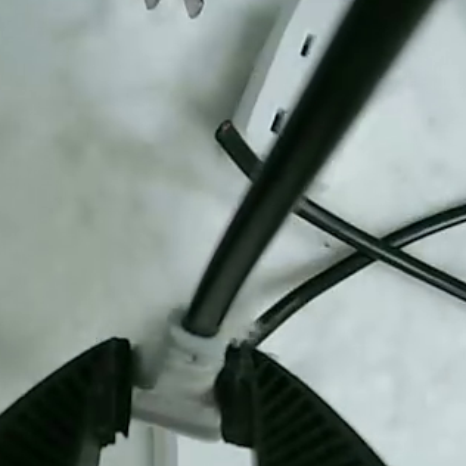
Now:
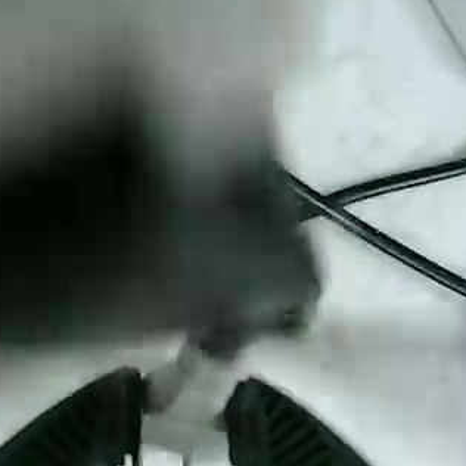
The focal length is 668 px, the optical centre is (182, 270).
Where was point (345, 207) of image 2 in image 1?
[402, 248]
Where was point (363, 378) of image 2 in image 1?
[429, 426]
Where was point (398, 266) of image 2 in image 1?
[463, 302]
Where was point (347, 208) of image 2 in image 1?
[404, 249]
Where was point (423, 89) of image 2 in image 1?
out of view
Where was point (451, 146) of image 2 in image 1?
out of view
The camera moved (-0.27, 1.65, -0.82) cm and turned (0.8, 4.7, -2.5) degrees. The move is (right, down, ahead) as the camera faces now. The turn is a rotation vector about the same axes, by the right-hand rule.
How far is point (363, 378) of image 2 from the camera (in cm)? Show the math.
In image 1: (429, 426)
Lens distortion: small
Corrected for the turn = (429, 426) rotated by (-0.8, -4.7, 2.5) degrees = (362, 441)
Shift in y = 441 - 378 = 63 px
Pixels from centre = 441 - 270 = 171 px
Depth = (focal length × move down - pixels from centre × move ahead) / shift = (668 × 1.65 - 171 × (-0.82)) / 63 = (1102.2 - (-140.22)) / 63 = 1242.42 / 63 = 19.7 cm
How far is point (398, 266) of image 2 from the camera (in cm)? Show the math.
In image 1: (463, 302)
Lens distortion: small
Corrected for the turn = (463, 302) rotated by (-0.8, -4.7, 2.5) degrees = (399, 321)
Shift in y = 321 - 266 = 55 px
Pixels from centre = 321 - 270 = 51 px
Depth = (focal length × move down - pixels from centre × move ahead) / shift = (668 × 1.65 - 51 × (-0.82)) / 55 = (1102.2 - (-41.82)) / 55 = 1144.02 / 55 = 20.8 cm
